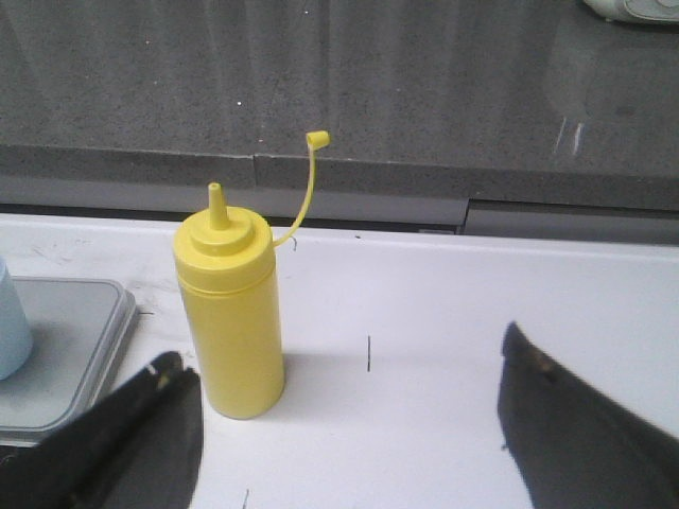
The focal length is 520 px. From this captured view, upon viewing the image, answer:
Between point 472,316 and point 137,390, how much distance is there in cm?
43.3

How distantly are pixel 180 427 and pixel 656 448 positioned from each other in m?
0.081

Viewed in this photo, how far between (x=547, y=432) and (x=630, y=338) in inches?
17.78

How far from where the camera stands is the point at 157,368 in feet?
0.330

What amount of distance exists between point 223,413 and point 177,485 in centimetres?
31.7

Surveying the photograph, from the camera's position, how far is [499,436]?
15.82 inches

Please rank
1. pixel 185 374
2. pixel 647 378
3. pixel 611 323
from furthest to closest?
pixel 611 323, pixel 647 378, pixel 185 374

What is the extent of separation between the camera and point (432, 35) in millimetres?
769

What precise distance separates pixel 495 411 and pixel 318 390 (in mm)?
142

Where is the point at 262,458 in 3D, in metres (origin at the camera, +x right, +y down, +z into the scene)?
(-0.054, 0.158, 0.383)

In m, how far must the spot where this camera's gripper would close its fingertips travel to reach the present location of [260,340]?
0.244

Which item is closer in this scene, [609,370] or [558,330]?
[609,370]

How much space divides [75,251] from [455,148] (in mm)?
405

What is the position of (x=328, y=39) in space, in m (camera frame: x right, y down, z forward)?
(-0.011, -0.289, 0.749)

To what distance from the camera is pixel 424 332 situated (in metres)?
0.476

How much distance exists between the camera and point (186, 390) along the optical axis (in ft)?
0.347

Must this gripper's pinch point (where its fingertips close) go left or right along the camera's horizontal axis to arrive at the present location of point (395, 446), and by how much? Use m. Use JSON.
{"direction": "right", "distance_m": 0.041}

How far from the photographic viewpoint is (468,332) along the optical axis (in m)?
0.477

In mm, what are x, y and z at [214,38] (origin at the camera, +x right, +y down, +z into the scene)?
(-171, -286, 738)

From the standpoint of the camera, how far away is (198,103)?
0.595m

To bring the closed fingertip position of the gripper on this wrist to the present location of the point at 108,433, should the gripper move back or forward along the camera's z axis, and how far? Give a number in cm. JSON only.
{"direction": "back", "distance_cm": 3.7}

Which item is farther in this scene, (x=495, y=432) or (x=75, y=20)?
(x=75, y=20)

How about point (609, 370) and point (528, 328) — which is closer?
point (609, 370)

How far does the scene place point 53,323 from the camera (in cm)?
42.3

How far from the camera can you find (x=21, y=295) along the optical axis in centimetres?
44.4

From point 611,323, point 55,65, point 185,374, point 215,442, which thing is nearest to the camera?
point 185,374

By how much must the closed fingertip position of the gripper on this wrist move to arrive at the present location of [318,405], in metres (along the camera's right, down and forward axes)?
(-0.017, 0.098, 0.300)
